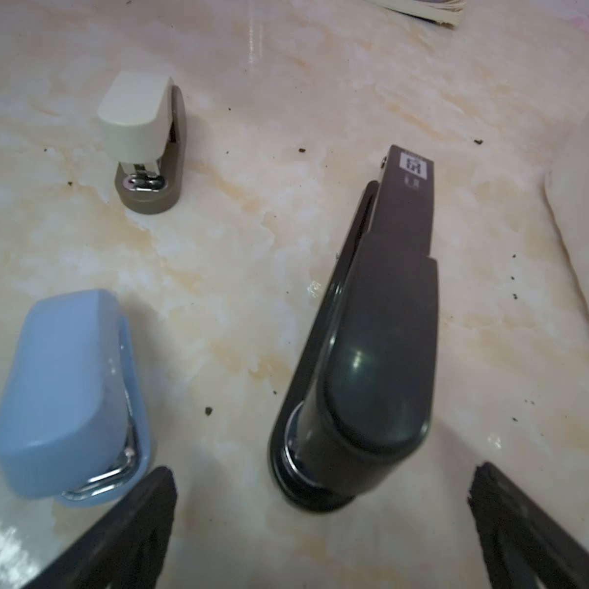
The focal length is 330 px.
Straight-line range from the fingertips to the cream stapler near (139, 121): 138 millimetres.
Straight-line range from the fingertips to the black stapler near (380, 332): 46 millimetres.
Straight-line range from the fingertips to the blue stapler near (68, 388): 70 millimetres.
